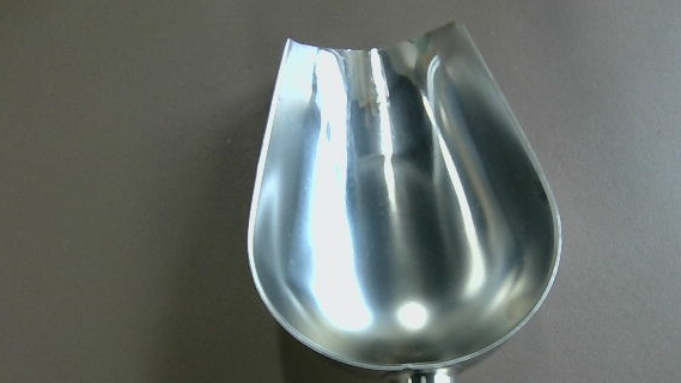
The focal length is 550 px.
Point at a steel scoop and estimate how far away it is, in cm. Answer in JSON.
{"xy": [405, 220], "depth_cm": 18.0}
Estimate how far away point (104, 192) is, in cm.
22.4
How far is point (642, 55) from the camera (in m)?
0.234
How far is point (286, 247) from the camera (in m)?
0.165
